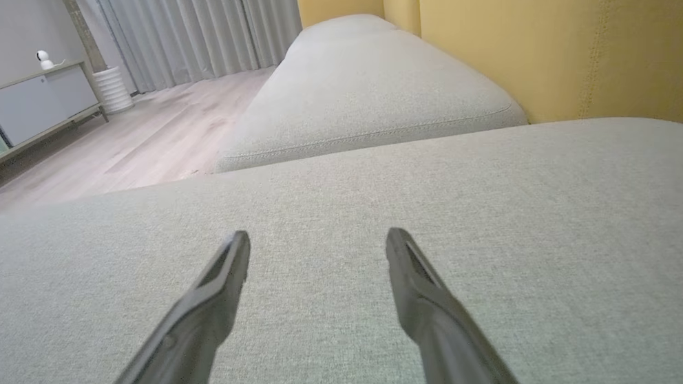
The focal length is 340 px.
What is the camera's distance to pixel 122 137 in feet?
7.02

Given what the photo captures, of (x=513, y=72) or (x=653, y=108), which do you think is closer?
(x=653, y=108)

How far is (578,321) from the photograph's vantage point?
0.17 meters

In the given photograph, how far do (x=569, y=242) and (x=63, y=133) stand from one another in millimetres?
3475

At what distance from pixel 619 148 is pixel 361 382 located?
12.61 inches

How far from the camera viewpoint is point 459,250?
0.23 meters

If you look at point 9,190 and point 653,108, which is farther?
point 9,190

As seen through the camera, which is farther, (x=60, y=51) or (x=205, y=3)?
(x=205, y=3)

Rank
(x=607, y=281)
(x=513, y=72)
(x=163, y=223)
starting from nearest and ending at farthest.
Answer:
(x=607, y=281)
(x=163, y=223)
(x=513, y=72)

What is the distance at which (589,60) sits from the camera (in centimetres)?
48.6

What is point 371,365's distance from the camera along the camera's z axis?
166 millimetres

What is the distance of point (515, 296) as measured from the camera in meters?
0.19

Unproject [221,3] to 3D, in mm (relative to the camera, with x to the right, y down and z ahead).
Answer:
(-1165, -1831, 3289)

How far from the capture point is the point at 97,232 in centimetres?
32.4

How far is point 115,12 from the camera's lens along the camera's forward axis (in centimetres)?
326.9

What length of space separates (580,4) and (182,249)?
0.57 metres

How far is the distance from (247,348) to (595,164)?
12.26 inches

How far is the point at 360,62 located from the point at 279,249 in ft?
2.41

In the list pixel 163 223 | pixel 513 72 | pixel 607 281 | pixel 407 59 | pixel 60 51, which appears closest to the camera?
pixel 607 281

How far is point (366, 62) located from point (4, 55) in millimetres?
2772

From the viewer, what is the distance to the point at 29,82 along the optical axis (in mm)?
2000

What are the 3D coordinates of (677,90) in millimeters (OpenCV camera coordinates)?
(441, -133, 469)

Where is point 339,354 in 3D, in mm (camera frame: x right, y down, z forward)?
(-1, 85, 173)
